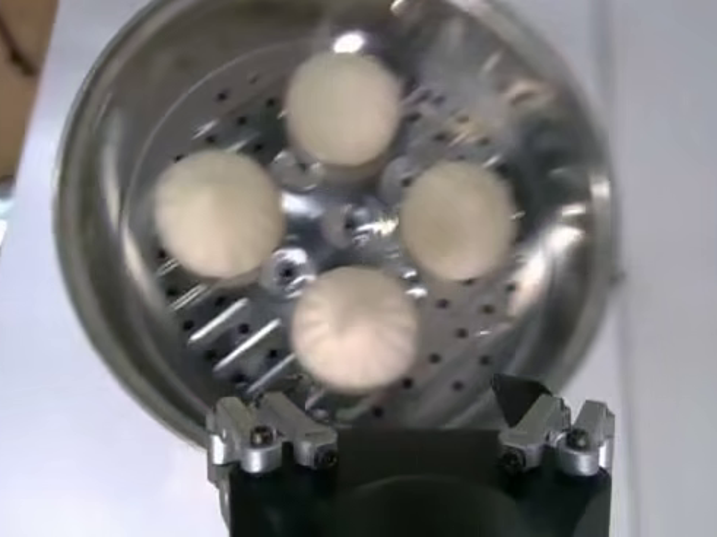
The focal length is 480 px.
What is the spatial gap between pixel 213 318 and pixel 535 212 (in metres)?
0.221

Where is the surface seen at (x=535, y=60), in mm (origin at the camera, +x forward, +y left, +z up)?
(282, -106, 125)

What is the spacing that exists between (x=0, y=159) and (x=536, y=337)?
4.572 feet

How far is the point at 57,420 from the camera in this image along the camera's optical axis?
409 mm

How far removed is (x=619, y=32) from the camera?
55.9 centimetres

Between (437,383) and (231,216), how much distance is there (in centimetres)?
16.4

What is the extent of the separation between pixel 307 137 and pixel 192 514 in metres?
0.322

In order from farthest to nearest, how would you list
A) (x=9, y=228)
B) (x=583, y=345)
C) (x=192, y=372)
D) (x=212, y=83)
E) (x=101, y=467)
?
(x=9, y=228), (x=101, y=467), (x=212, y=83), (x=192, y=372), (x=583, y=345)

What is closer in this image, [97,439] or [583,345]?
[583,345]

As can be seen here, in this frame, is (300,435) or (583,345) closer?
(300,435)

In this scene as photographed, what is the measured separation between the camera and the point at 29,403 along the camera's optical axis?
41.0cm

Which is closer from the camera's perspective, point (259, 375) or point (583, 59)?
point (259, 375)

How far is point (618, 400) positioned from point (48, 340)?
0.533 metres

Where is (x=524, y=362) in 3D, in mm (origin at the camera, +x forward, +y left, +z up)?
(292, -104, -59)

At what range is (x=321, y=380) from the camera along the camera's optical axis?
26.9cm

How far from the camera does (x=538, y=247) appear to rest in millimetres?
324

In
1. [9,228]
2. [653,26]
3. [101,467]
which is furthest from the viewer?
[653,26]

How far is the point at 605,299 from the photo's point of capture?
0.823ft

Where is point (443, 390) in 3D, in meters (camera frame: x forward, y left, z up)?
(0.307, -0.055, -0.079)

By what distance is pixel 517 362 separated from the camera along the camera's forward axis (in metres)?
0.303

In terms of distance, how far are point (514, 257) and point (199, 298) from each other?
210mm

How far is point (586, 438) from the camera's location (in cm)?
14.9

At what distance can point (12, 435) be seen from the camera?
0.403 meters
